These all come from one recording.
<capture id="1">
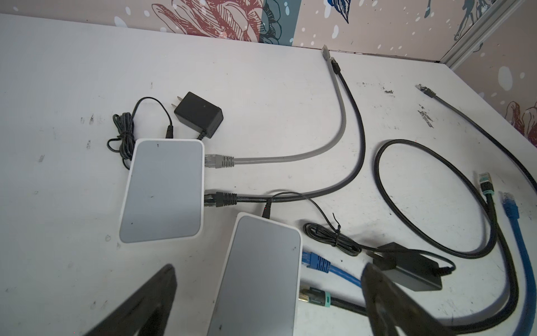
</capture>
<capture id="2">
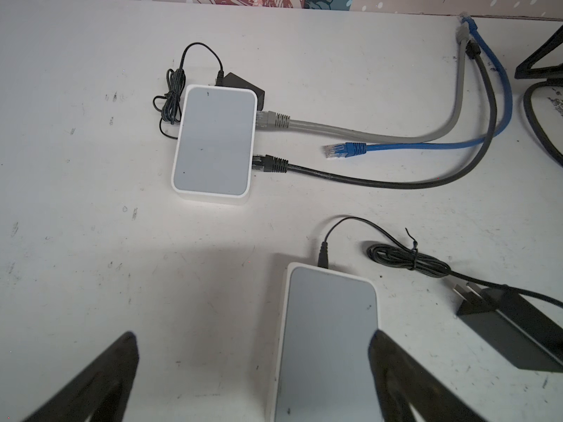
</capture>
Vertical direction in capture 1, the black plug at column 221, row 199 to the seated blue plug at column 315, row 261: down.
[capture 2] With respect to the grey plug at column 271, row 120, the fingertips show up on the left side of the frame.
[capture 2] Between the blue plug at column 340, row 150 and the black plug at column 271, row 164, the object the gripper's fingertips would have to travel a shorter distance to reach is the black plug.
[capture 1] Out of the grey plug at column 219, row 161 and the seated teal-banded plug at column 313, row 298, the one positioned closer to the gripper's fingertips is the seated teal-banded plug.
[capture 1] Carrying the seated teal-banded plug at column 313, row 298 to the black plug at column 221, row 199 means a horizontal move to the left in the frame.
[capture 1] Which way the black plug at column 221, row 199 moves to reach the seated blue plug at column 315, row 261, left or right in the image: right.
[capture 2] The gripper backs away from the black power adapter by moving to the left.
